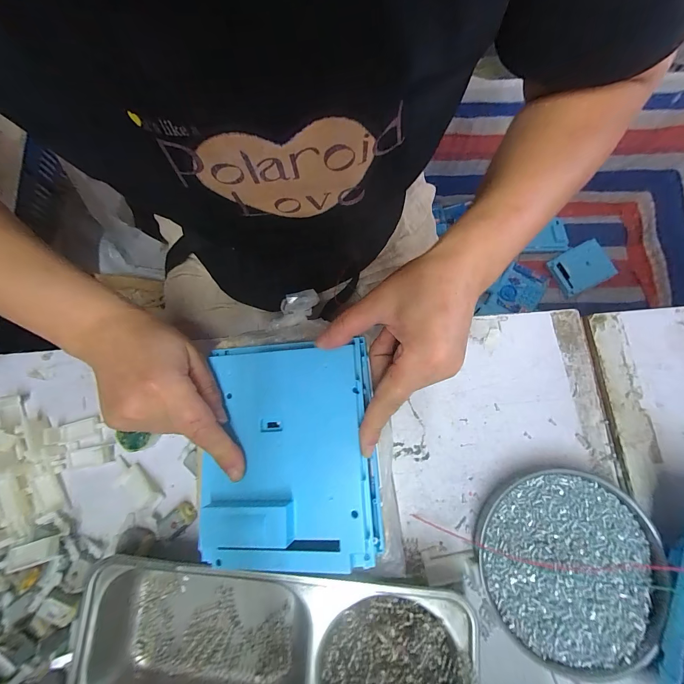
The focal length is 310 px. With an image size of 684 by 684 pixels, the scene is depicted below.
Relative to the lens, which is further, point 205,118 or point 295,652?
point 295,652

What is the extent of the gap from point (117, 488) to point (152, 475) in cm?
3.1

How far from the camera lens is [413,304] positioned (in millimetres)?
203

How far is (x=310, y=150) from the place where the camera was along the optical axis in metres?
0.174

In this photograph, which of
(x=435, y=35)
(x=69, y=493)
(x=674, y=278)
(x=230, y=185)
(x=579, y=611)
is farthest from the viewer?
(x=674, y=278)

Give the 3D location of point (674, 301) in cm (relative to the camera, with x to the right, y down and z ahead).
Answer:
(94.3, -11.5, 89.0)

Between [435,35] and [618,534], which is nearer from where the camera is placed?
[435,35]

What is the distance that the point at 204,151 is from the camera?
16.4 cm

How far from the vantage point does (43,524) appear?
0.271 m

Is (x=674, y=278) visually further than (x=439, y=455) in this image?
Yes

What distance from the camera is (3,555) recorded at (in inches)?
10.66

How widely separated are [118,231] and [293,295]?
1.113ft

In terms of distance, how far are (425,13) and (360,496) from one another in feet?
0.851

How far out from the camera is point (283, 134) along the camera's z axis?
0.161m

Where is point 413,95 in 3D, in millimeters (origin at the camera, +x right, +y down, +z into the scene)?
(36, -126, 160)

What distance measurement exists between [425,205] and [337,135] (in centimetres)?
26.8

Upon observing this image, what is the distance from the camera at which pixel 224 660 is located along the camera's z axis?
0.813ft

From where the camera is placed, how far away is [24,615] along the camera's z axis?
25.3 cm

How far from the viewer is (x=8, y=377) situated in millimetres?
310

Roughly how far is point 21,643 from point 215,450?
0.225 meters

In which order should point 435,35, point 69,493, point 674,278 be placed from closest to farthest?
point 435,35 < point 69,493 < point 674,278

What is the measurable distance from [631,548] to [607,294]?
1.071 meters

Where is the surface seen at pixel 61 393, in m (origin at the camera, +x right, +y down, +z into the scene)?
(-0.277, 0.051, 0.310)
